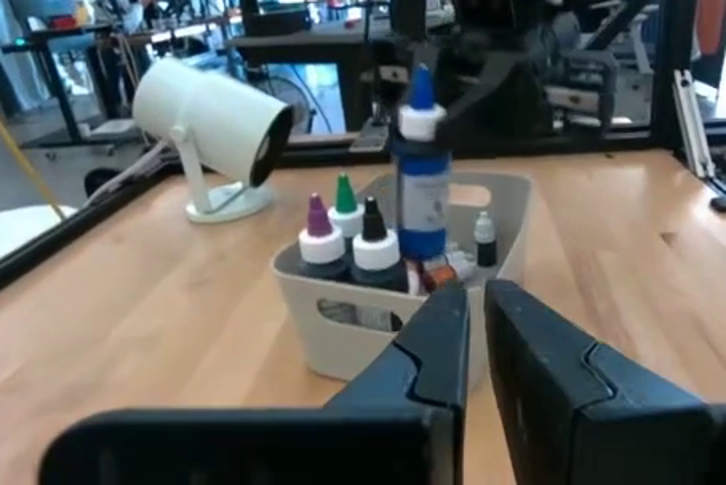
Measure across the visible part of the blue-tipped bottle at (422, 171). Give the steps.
Physical size ≈ 11.3 cm
Edge pixels: (418, 68), (426, 259)
Size in pixels = √((426 − 418)² + (259 − 68)²) = 191 px
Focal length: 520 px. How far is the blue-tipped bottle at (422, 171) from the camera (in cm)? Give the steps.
Depth = focal length × physical size ÷ size in pixels = 520 × 11.3 ÷ 191 = 30.8 cm
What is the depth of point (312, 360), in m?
0.336
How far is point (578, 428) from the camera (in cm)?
6.0
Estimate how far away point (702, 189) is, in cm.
57.4
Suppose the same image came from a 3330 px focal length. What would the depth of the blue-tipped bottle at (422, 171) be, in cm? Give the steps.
Depth = focal length × physical size ÷ size in pixels = 3330 × 11.3 ÷ 191 = 197.0 cm
